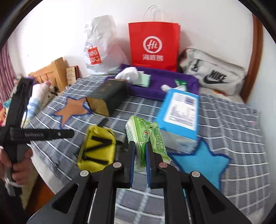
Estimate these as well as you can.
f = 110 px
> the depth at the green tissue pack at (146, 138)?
118 mm
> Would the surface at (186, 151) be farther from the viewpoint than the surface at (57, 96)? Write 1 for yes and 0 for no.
0
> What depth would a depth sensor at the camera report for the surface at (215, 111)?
292 mm
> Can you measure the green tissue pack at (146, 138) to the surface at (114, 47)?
486 mm
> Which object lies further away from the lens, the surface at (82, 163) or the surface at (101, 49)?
The surface at (101, 49)
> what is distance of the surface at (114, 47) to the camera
420 mm
